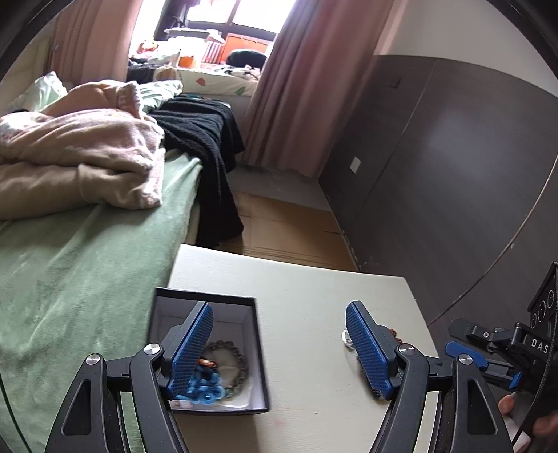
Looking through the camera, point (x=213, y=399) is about 150mm away.
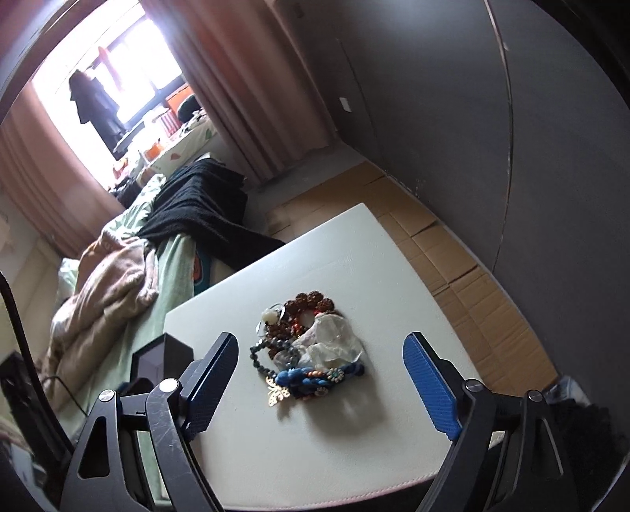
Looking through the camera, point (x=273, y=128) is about 1363mm away.
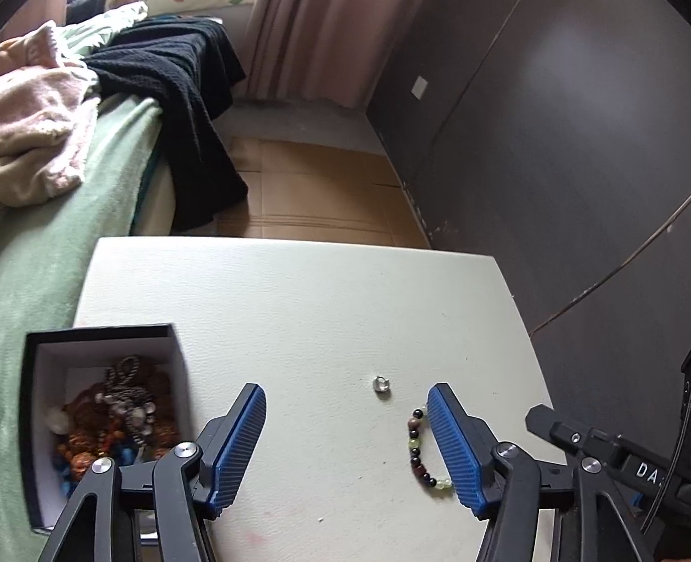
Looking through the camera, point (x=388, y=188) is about 1167mm away.
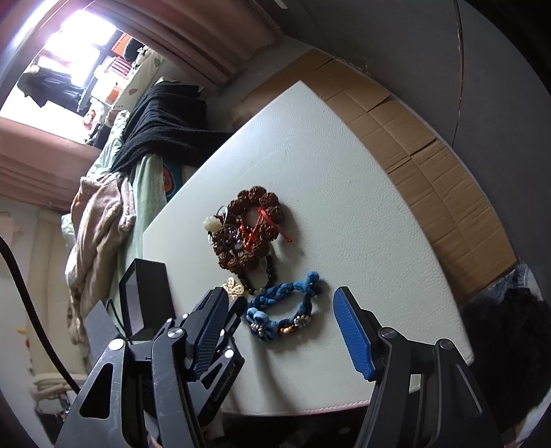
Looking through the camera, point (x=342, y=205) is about 176mm away.
